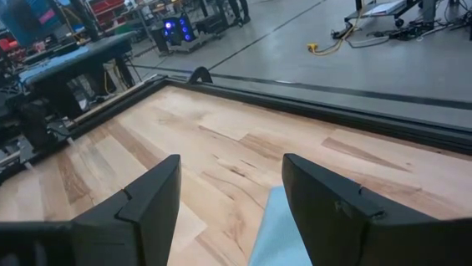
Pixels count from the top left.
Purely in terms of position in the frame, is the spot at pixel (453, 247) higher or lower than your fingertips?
Lower
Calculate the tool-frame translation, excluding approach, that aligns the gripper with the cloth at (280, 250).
Right 5.6 centimetres, down 14.2 centimetres
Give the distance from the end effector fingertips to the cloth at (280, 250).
Approx. 17.6 centimetres
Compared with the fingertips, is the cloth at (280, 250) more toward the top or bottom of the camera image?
Bottom
